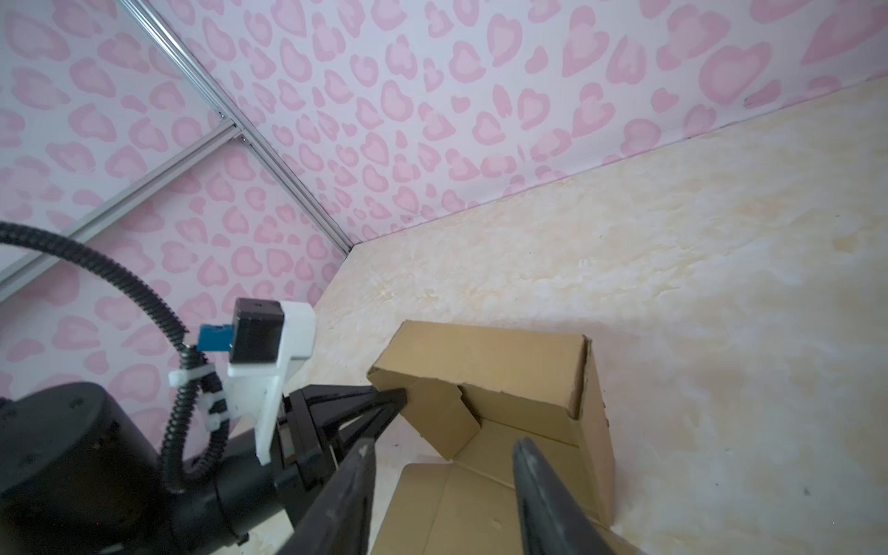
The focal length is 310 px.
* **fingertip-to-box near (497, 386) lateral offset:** 3.5 centimetres to the right.
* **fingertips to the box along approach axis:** 7.5 centimetres.
